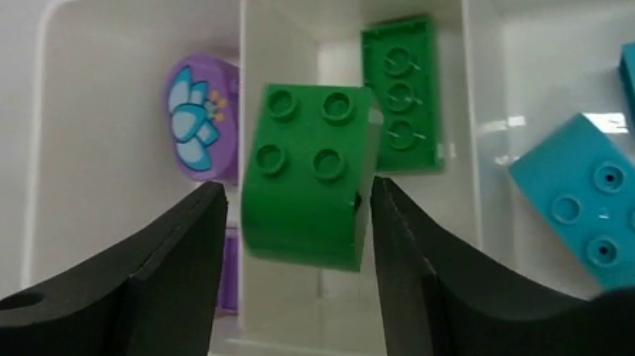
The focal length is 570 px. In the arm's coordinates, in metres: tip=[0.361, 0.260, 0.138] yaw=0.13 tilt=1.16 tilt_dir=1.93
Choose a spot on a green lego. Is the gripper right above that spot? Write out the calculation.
Green lego: at (303, 173)
Going straight down, the gripper lands at: (297, 191)
Offset right in the image ≈ 0.003 m
Offset up in the image ≈ 0.005 m
Image right, in the arm's axes = (cos(yaw), sin(yaw)) = (cos(0.13), sin(0.13)) = (0.992, 0.130)
Image up, in the arm's axes = (-sin(yaw), cos(yaw)) = (-0.130, 0.992)
Move = offset right × image right + offset up × image up = 0.003 × (0.992, 0.130) + 0.005 × (-0.130, 0.992) = (0.002, 0.005) m
Goal = tip + move = (0.361, 0.260) + (0.002, 0.005) = (0.363, 0.265) m
Distance to move = √(0.002² + 0.005²) = 0.005 m
Lined up (within 0.02 m)? 0.005 < 0.02, so yes
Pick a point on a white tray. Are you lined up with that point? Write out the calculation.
White tray: at (56, 201)
Going straight down, the gripper lands at: (297, 191)
Offset right in the image ≈ -0.131 m
Offset up in the image ≈ 0.005 m
Image right, in the arm's axes = (cos(yaw), sin(yaw)) = (cos(0.13), sin(0.13)) = (0.992, 0.130)
Image up, in the arm's axes = (-sin(yaw), cos(yaw)) = (-0.130, 0.992)
Move = offset right × image right + offset up × image up = -0.131 × (0.992, 0.130) + 0.005 × (-0.130, 0.992) = (-0.131, -0.012) m
Goal = tip + move = (0.361, 0.260) + (-0.131, -0.012) = (0.230, 0.248) m
Distance to move = √((-0.131)² + (-0.012)²) = 0.132 m
Lined up (within 0.02 m)? 0.132 ≥ 0.02, so no
